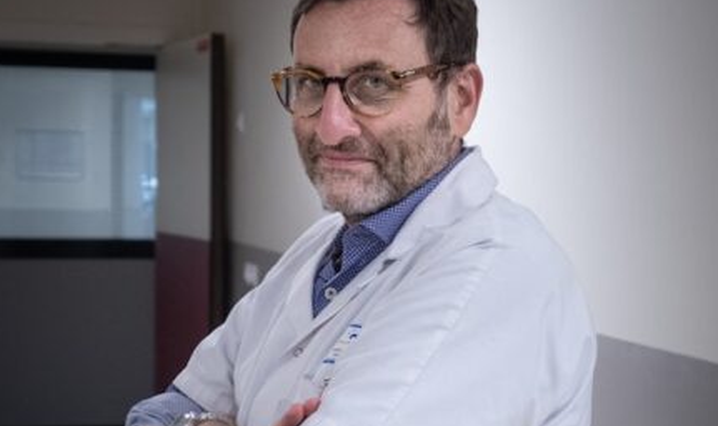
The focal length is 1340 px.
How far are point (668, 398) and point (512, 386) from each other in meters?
1.19

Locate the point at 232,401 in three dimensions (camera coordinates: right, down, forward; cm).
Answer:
(-16, 24, 174)

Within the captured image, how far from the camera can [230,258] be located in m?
5.84

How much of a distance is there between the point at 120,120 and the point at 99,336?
1165 mm

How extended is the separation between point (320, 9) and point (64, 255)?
5856 mm

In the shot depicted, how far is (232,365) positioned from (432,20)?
0.54 m

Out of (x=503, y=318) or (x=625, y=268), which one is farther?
(x=625, y=268)

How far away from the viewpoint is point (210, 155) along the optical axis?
19.1 feet

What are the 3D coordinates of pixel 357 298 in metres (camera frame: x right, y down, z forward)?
(0.00, 0.09, 1.46)

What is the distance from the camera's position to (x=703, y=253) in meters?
2.25

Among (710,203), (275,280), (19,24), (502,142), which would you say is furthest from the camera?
(19,24)

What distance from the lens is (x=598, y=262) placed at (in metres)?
2.60

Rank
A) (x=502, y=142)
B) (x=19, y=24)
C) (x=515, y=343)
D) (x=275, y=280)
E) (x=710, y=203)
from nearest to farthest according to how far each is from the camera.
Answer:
(x=515, y=343), (x=275, y=280), (x=710, y=203), (x=502, y=142), (x=19, y=24)

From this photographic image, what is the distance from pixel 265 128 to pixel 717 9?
10.4 ft

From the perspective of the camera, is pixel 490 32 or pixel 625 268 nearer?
pixel 625 268

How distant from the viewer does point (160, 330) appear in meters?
6.55

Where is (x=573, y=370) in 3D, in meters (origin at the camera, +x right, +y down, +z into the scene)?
(0.21, 0.16, 1.33)

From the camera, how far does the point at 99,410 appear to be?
720cm

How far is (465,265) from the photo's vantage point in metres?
1.32

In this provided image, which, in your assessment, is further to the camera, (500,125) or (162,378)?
(162,378)

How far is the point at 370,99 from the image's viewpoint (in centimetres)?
149

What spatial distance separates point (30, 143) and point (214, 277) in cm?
193

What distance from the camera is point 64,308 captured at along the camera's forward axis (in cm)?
715
